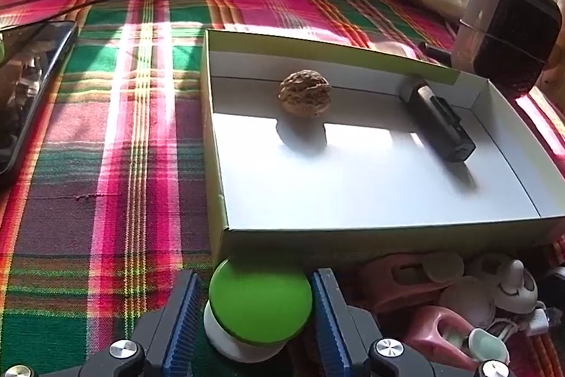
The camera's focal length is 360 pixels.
the walnut, width 31 mm
What is the distance between the walnut near (305, 94) and the box near (347, 187), measured point to point? 59 mm
What depth would a depth sensor at the camera report for the walnut? 202 mm
